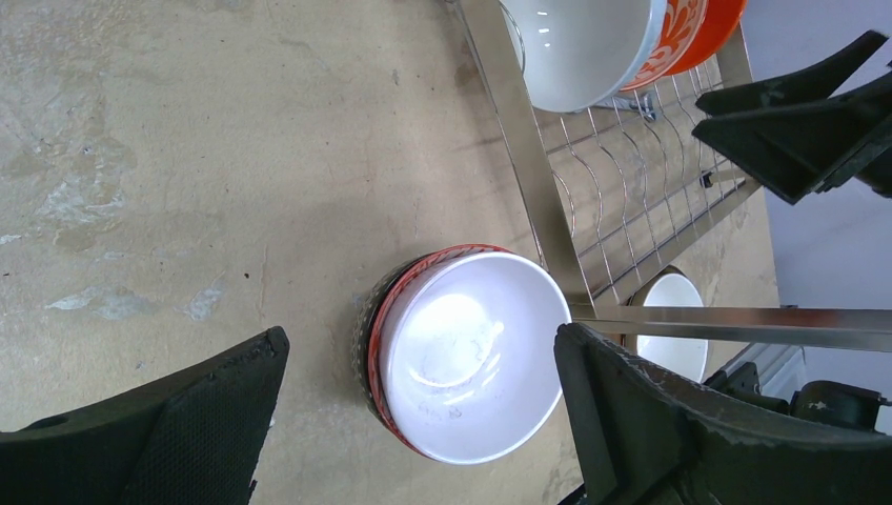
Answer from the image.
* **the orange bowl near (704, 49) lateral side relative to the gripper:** Right
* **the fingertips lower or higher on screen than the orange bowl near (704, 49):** Lower
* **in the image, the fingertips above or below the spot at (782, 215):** Below
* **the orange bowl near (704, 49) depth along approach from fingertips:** 30 cm
